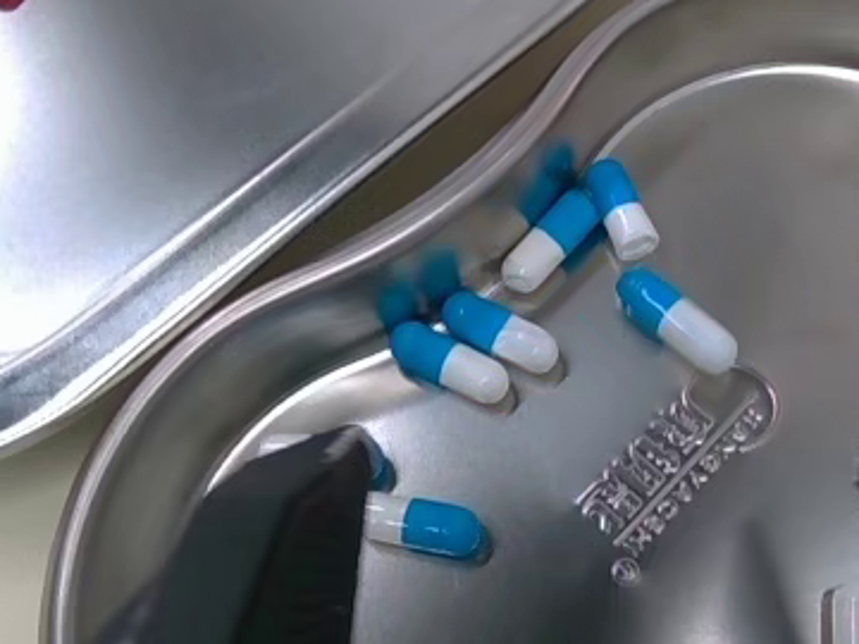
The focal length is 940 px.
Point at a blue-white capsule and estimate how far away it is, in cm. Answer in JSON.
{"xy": [654, 306], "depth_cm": 15.1}
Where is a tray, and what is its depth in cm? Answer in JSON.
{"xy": [34, 187], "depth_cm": 17.4}
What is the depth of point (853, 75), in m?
0.17
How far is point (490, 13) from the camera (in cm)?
15.3
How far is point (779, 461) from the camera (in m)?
0.14
